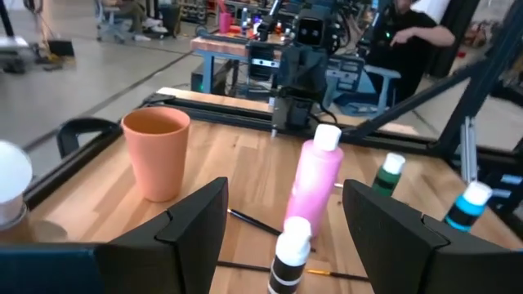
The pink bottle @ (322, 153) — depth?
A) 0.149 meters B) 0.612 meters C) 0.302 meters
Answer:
C
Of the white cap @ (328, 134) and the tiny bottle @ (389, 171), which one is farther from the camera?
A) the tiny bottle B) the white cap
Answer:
A
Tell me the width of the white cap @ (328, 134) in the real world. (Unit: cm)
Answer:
2.7 centimeters
